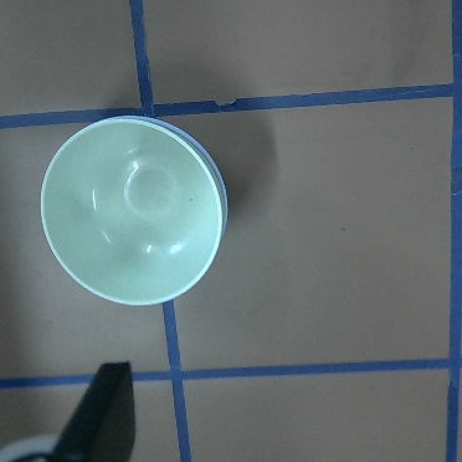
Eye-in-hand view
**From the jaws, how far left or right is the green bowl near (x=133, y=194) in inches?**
The side offset from the fingertips to the green bowl near (x=133, y=194) works out to 4.6 inches left.

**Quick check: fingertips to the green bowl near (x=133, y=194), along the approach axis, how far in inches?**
Depth-wise, along the approach, the green bowl near (x=133, y=194) lies in front of the fingers by 12.0 inches.

